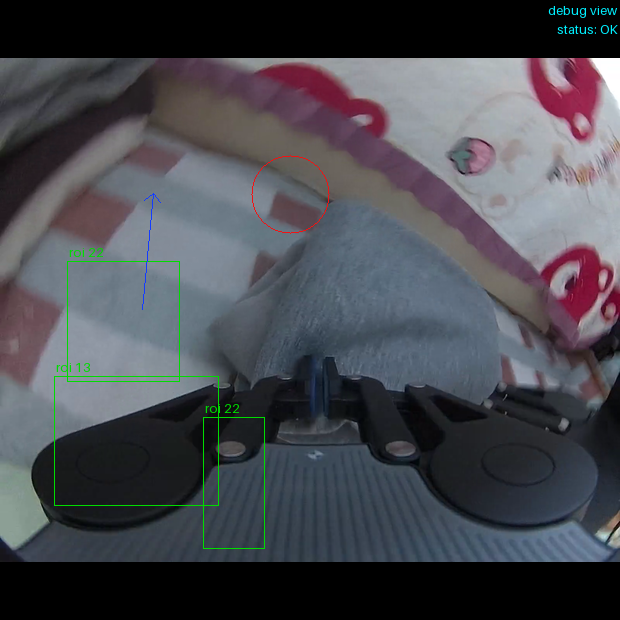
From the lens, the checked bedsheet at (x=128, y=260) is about 0.19 m away.
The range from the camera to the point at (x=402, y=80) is 0.28 m.
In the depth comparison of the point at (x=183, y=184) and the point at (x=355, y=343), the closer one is the point at (x=355, y=343).
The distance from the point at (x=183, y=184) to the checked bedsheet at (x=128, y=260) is 0.13 m.
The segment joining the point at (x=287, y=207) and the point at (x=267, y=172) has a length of 0.08 m.
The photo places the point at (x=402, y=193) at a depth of 0.41 m.
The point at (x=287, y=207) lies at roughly 0.35 m from the camera.
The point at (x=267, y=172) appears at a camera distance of 0.38 m.
